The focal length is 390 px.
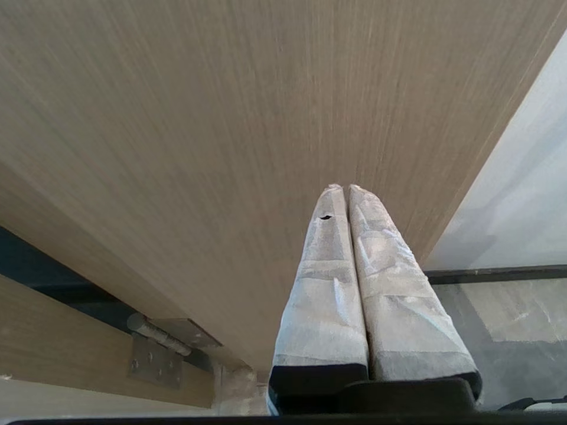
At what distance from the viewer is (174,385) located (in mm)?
517

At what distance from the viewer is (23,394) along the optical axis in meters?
0.301

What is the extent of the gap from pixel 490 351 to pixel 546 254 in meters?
0.200

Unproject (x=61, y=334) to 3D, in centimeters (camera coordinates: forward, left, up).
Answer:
(30.7, 17.0, -9.4)

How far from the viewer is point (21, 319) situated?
0.269 m

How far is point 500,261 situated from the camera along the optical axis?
67.8cm

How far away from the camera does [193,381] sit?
0.590 m

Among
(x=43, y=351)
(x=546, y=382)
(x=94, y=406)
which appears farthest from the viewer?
(x=546, y=382)

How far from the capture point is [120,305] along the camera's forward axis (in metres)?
0.389

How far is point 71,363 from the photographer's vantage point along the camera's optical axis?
31.8 cm

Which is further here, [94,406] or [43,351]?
[94,406]

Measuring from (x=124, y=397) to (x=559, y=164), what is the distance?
53.0 cm

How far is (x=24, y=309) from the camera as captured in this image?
0.272 meters

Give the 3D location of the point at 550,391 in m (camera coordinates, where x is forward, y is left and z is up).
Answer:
(0.615, -0.453, -0.305)

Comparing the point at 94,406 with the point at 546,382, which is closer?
the point at 94,406

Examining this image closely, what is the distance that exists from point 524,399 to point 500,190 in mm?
386

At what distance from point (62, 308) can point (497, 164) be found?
44.1 centimetres

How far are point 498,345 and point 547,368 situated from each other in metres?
0.086

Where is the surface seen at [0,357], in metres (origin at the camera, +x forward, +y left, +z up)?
(0.250, 0.175, -0.090)

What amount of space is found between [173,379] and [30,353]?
0.903ft

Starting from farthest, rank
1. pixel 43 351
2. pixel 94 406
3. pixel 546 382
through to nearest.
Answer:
pixel 546 382 > pixel 94 406 > pixel 43 351

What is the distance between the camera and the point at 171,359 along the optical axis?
1.680ft

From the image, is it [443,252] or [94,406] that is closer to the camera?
[94,406]
